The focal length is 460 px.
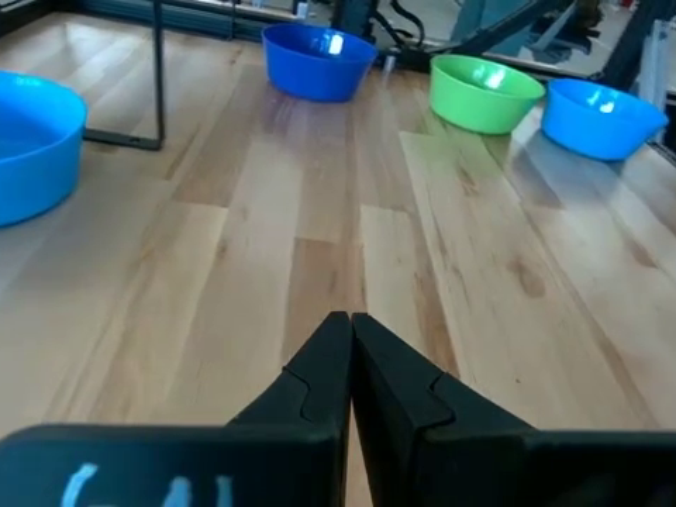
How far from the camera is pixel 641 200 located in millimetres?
429

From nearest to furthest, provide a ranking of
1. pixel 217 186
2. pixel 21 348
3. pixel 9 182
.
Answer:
pixel 21 348 < pixel 9 182 < pixel 217 186

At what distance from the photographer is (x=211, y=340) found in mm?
209

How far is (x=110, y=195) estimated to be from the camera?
280 millimetres

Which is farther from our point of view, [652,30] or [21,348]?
[652,30]

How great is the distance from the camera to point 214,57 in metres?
0.512

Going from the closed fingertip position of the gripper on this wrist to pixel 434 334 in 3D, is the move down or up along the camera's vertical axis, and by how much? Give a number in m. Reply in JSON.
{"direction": "down", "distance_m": 0.023}

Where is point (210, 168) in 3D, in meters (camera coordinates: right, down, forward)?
(-0.093, -0.062, 0.327)

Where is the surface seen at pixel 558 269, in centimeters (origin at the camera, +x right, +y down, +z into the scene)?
(14.8, 1.1, 31.4)

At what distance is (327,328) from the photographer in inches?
3.69

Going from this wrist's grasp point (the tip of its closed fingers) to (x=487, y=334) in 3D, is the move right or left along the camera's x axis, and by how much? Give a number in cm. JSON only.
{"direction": "right", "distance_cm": 7.6}

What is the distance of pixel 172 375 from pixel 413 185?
244 mm

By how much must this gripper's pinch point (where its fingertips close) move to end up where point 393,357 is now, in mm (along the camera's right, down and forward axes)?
(5, -2, -29)

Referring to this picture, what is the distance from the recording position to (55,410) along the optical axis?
0.545 ft

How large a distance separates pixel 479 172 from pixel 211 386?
1.013ft

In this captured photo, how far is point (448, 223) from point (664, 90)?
42.8 centimetres

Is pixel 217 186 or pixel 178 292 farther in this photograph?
pixel 217 186

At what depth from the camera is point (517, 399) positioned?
0.724ft

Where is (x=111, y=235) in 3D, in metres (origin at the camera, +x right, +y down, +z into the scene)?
(-0.128, -0.010, 0.251)

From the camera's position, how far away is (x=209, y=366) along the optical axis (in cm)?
19.7

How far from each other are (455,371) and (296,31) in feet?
1.408

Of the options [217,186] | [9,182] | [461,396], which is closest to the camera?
[461,396]

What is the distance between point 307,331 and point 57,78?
13.81 inches

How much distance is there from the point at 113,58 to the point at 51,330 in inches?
14.31

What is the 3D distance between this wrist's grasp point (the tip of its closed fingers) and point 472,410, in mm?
49

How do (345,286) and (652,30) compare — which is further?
(652,30)

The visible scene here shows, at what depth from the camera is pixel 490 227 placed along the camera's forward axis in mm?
339
